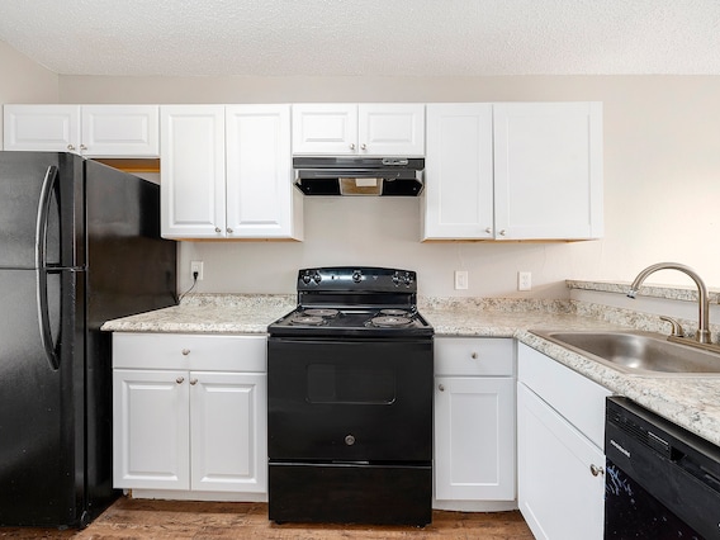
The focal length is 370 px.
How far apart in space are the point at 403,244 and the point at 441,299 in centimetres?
43

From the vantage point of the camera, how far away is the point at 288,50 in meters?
2.11

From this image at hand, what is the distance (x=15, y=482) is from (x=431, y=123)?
2556 mm

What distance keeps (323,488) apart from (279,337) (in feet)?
2.29

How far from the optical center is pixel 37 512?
5.22 feet

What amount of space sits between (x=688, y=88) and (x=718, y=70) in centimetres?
17

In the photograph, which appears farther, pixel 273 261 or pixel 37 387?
pixel 273 261

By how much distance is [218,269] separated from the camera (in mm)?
2430

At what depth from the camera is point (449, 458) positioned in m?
1.73

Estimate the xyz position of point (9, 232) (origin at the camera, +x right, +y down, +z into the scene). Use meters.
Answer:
(-1.46, -0.16, 1.55)

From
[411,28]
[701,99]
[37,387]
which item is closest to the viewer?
[37,387]

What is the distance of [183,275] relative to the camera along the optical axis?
2.43m

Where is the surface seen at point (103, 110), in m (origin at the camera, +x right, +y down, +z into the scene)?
(-1.45, -0.90, 2.10)

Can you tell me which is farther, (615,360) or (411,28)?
(411,28)

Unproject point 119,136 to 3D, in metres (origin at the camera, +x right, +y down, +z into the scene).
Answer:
(-1.35, -0.75, 2.10)

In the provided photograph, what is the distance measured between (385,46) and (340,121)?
1.64 feet

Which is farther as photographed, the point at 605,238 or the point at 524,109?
the point at 605,238

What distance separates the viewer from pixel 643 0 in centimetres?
170

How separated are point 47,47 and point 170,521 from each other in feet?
8.68

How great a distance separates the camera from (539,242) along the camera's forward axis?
2375 millimetres

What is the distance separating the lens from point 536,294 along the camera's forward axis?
237 cm

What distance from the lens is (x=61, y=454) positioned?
1592 millimetres

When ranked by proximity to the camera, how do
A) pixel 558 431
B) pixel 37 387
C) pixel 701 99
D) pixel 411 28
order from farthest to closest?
pixel 701 99, pixel 411 28, pixel 37 387, pixel 558 431
